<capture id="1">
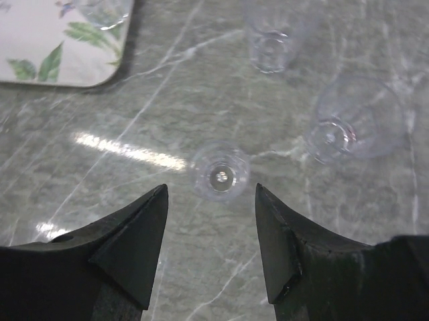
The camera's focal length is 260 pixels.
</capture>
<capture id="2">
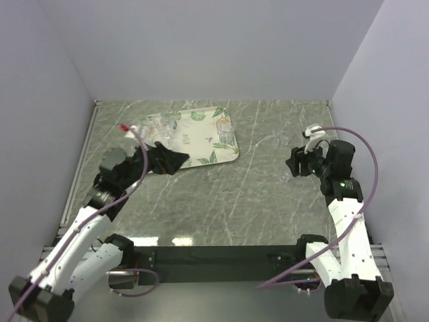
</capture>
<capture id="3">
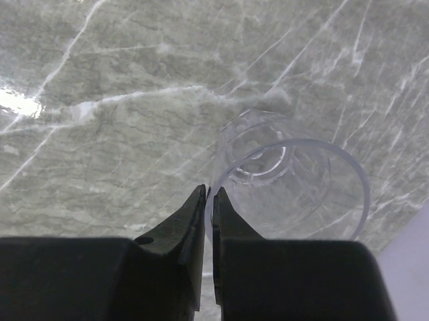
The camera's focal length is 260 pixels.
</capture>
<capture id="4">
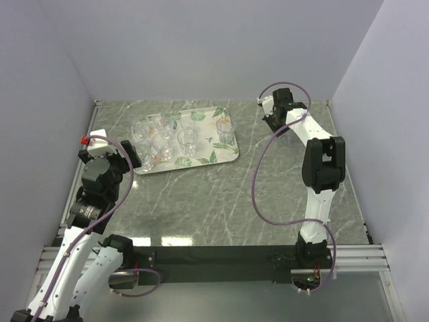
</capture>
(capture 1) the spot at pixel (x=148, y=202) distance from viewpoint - 11 centimeters.
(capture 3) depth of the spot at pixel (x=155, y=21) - 16 centimeters.
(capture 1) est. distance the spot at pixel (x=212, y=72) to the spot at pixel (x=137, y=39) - 13 centimeters.
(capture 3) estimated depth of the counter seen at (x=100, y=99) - 17 centimeters.
